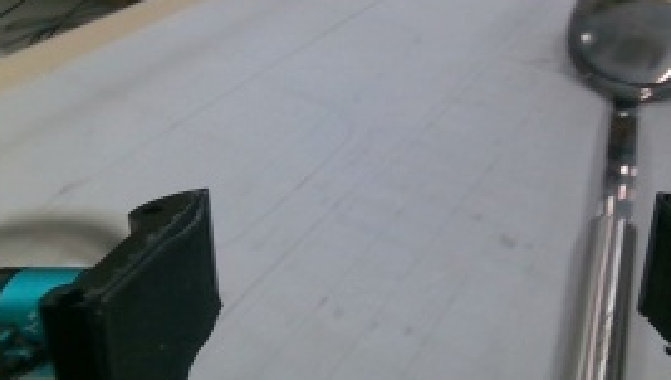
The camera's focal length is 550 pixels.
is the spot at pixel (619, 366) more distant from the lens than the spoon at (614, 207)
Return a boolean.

false

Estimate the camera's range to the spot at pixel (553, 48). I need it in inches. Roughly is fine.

17 inches

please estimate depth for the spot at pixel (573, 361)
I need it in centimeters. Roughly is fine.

21 centimeters

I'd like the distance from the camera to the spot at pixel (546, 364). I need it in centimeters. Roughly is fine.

21 centimeters

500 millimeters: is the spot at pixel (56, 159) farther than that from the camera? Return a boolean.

false

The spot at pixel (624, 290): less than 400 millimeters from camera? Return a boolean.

true

